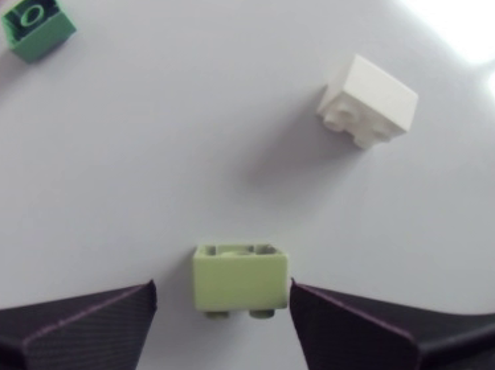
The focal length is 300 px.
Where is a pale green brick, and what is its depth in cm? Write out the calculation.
Position in the image: (241, 276)
Endpoints: (192, 281), (290, 281)
Size in pixels = 290 − 192 = 98 px
Actual size ≈ 3.2 cm
Depth = focal length × actual size ÷ size in pixels = 300 × 3.2 ÷ 98 = 9.8 cm
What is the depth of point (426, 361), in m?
0.039
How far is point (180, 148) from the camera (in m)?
0.126
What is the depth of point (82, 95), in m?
0.124
